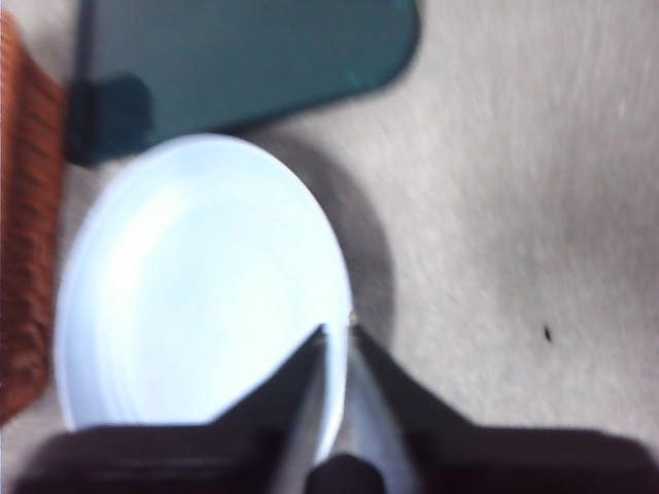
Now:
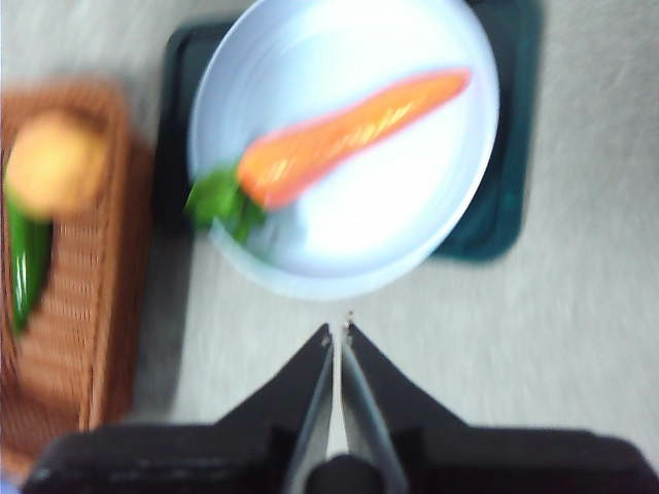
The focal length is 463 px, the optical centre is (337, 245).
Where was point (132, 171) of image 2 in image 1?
[23, 90]
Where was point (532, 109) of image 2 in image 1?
out of view
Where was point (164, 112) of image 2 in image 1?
[76, 59]
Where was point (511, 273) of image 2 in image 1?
[416, 87]
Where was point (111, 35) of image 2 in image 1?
[38, 16]
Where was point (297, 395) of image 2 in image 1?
on the gripper
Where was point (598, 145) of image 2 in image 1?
out of view
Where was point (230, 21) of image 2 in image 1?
out of view
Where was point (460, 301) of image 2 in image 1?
[368, 139]
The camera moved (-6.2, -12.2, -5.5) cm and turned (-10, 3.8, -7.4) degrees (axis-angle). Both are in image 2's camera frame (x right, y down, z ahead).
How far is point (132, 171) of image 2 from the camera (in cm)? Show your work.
In image 1: (23, 90)
Lens distortion: small
Corrected for the turn = (23, 90) rotated by (10, -3.8, 7.4) degrees = (-24, -66)
Disparity in y = -66 - 171 = -237 px
Pixels from centre = -66 - 245 = -311 px
Depth = (focal length × move down - pixels from centre × move ahead) / disparity = (463 × (-12.2) - (-311) × (-5.5)) / (-237) = (-5648.6 - 1710.5) / (-237) = -7359.1 / (-237) = 31.1 cm
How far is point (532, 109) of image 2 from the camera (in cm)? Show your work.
In image 1: out of view, so can't triangulate
Depth by eye ≈ 25.0 cm
